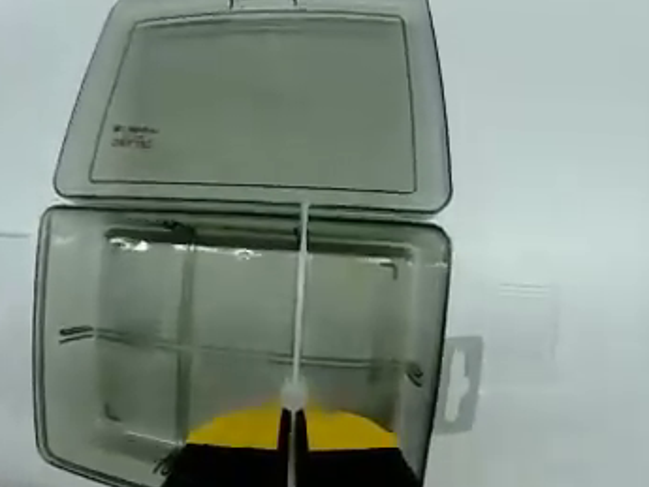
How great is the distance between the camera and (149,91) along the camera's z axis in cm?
17.0

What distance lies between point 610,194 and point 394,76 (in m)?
0.14

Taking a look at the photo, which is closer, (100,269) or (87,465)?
(87,465)

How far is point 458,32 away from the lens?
19.4 cm

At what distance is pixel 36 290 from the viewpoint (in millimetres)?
132

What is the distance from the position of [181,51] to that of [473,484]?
0.894 feet

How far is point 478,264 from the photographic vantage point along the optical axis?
182mm

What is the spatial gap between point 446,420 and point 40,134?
258 mm

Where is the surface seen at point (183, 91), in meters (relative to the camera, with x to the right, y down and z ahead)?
(-0.067, -0.074, 0.173)

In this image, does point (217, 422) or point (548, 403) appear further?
point (548, 403)

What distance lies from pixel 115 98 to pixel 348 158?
0.384ft

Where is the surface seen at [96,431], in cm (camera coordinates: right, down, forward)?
(-11.6, 10.2, 16.7)

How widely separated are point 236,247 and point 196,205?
0.135 feet

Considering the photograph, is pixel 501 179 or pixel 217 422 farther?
pixel 501 179

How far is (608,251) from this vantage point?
0.599 ft

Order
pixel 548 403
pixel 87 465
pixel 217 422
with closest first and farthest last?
1. pixel 217 422
2. pixel 87 465
3. pixel 548 403

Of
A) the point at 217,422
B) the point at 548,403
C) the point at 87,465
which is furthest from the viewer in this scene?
the point at 548,403

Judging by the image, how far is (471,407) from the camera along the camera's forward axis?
13.5cm

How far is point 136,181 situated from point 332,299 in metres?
0.10

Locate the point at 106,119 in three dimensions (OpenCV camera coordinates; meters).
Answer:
(-0.102, -0.059, 0.161)

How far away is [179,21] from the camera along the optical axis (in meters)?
0.18

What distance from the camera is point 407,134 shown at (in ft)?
0.58

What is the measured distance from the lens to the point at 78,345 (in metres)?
0.16
